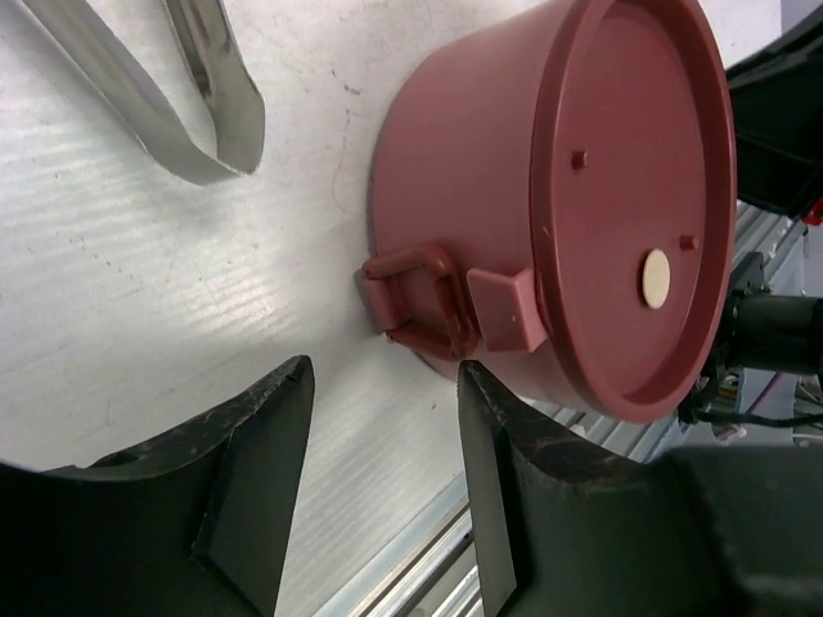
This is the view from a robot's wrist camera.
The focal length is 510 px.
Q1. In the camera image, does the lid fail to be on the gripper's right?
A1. no

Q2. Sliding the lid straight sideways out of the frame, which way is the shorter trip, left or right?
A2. right

